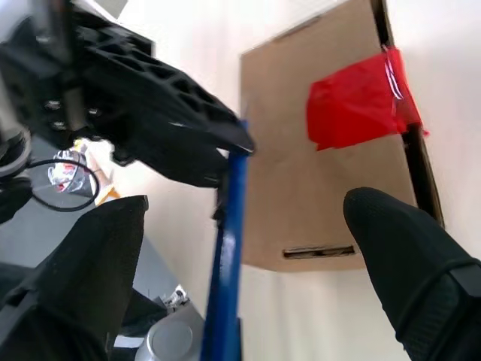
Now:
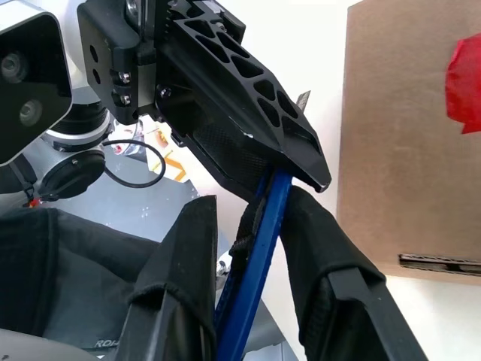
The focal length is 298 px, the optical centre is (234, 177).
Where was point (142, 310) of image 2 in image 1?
on the gripper
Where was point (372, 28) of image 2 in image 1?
[258, 71]
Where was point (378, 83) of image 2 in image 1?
[263, 114]
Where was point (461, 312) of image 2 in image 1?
[343, 293]
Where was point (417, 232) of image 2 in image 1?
[293, 230]
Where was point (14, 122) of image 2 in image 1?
out of view
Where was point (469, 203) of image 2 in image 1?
[324, 202]
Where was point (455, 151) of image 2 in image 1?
[313, 164]
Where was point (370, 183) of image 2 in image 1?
[260, 195]
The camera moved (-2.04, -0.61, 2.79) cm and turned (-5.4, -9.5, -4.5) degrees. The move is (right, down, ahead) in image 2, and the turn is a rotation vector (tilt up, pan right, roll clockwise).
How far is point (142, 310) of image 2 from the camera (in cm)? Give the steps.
In image 1: it moves with the camera, so can't triangulate
Depth by eye ≈ 5.7 cm
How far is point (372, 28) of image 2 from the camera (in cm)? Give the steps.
In image 1: (258, 71)
Lens distortion: small
Without the rotation = (258, 71) rotated by (5.4, 9.5, 4.5) degrees = (321, 39)
Shift in x = 321 − 372 = -51 px
Pixels from centre = 321 − 234 = 87 px
Depth = (focal length × move right − pixels from centre × move ahead) ÷ shift = (298 × (-2.04) − 87 × 2.79) ÷ (-51) = (-607.92 − 242.73) ÷ (-51) = -850.65 ÷ (-51) = 16.7 cm
